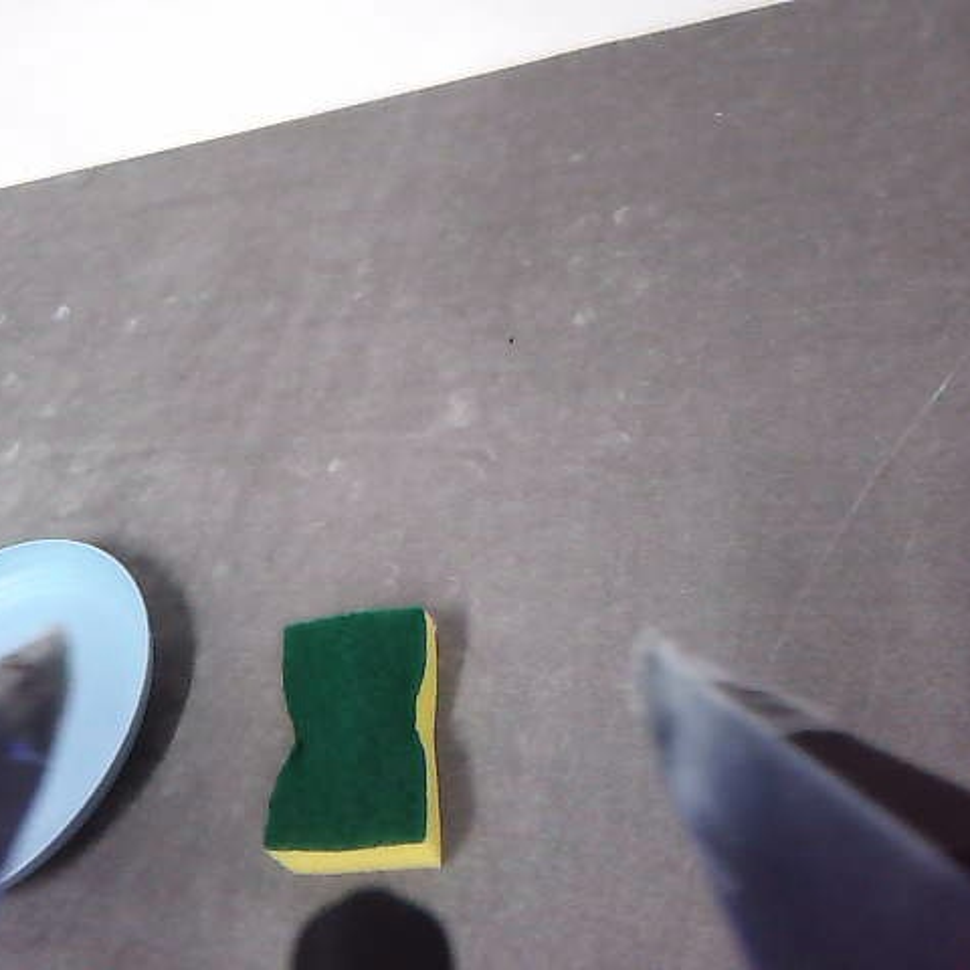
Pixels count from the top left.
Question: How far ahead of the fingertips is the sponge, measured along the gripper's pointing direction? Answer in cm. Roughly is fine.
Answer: 17 centimetres

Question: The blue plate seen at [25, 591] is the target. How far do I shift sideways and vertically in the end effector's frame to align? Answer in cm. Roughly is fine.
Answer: left 19 centimetres; down 18 centimetres

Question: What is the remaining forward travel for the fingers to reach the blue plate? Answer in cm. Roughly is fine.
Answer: 35 centimetres

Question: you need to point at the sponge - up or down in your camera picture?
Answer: down

